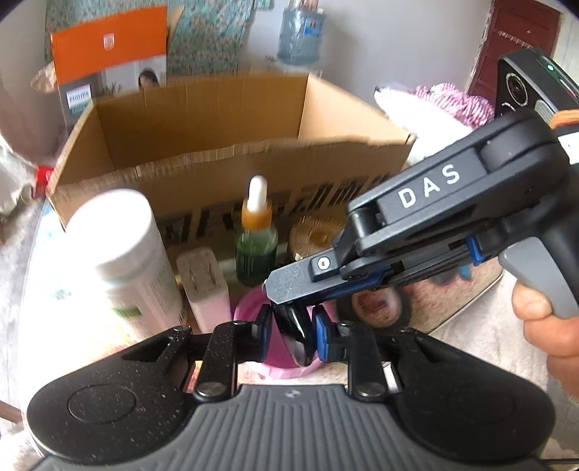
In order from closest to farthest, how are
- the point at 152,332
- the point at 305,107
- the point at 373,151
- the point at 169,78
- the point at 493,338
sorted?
the point at 152,332, the point at 373,151, the point at 493,338, the point at 305,107, the point at 169,78

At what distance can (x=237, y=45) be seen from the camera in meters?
1.312

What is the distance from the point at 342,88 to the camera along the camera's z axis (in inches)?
70.78

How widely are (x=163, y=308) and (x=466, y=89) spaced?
334.6cm

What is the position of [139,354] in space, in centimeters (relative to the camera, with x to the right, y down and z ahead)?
(-5.1, 3.6, 7.4)

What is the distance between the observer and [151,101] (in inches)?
11.00

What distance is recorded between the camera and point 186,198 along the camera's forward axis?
0.565 feet

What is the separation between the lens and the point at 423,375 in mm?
62

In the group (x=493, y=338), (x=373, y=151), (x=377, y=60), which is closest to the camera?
(x=373, y=151)

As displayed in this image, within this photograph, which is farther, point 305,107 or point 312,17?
point 312,17

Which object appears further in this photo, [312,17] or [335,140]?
[312,17]

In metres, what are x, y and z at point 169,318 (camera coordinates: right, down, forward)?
(-0.083, 0.048, 0.166)

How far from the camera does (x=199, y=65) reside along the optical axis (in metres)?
1.320

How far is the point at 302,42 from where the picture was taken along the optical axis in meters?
1.255

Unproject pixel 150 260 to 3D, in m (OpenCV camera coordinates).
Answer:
(-0.074, 0.007, 0.128)

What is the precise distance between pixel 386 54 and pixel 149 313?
233.9 centimetres

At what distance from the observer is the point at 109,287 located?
0.117m

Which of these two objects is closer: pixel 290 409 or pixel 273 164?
pixel 290 409

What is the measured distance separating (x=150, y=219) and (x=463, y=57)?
3161mm

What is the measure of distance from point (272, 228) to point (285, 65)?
1.622 metres

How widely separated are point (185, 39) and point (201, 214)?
1641 mm

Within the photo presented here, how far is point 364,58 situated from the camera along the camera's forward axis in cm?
164.4

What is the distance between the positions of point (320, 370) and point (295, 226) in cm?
11.7
